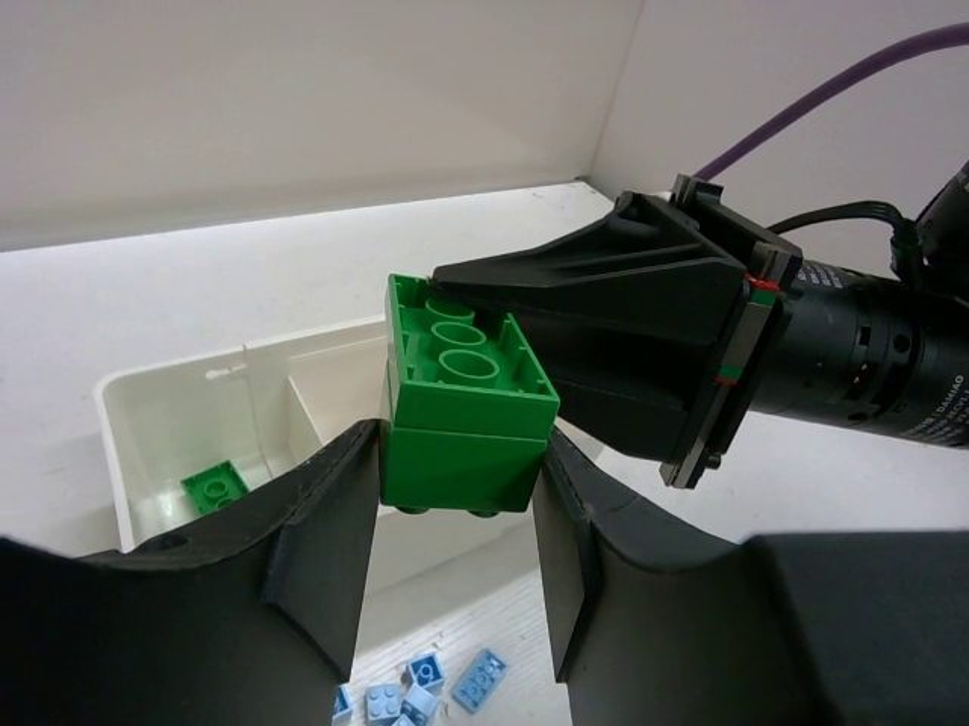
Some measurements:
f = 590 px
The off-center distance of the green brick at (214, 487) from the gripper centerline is 163 mm left.
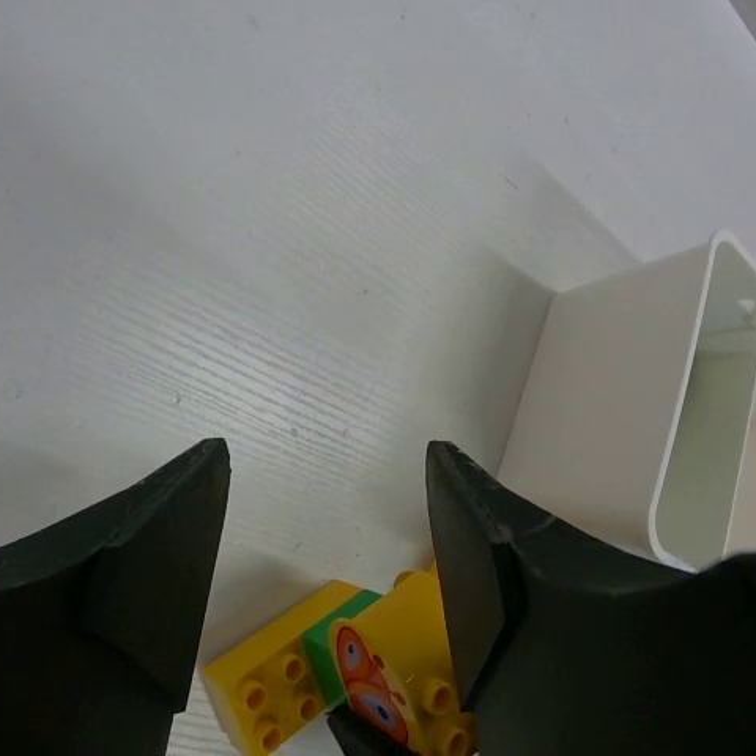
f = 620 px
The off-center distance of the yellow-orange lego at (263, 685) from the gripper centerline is 26 mm left.
